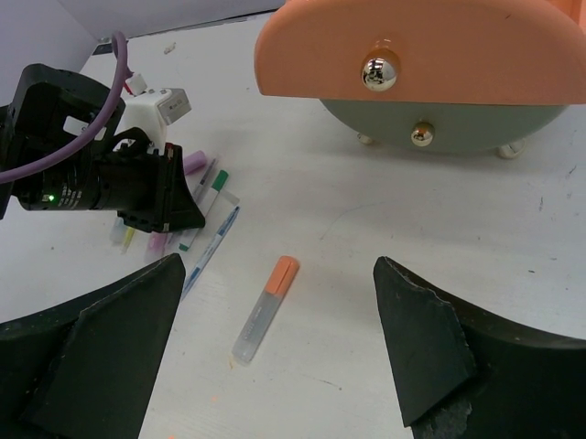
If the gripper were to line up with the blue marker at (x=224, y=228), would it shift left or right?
Easy: left.

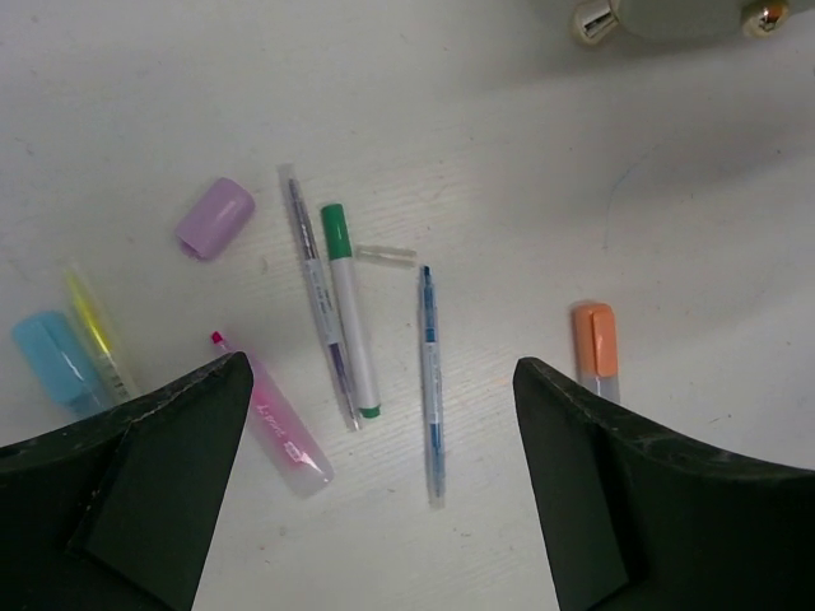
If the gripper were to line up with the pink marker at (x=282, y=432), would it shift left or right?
Easy: left.

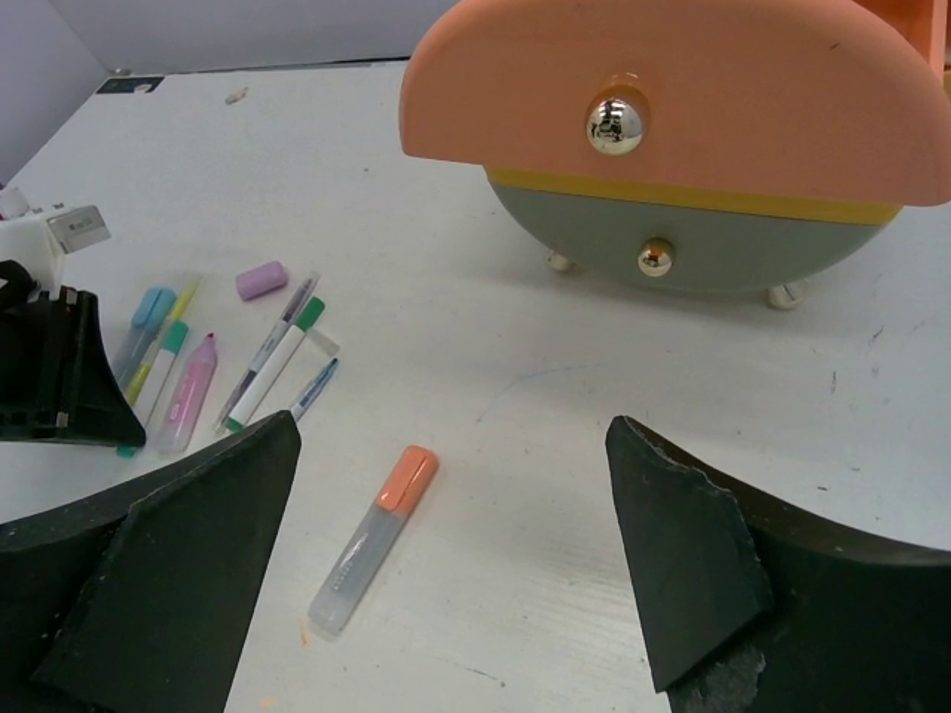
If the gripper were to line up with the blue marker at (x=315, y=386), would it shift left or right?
Easy: left.

